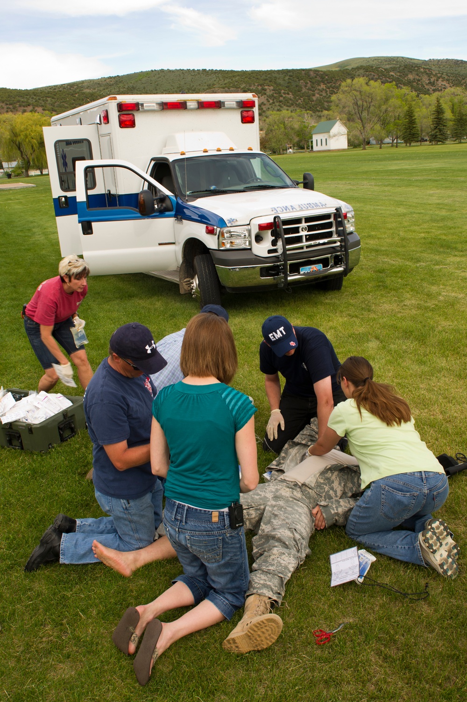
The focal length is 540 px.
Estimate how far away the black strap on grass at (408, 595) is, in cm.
282.0
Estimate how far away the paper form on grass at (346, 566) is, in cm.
299.2
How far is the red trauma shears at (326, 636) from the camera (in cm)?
263.3
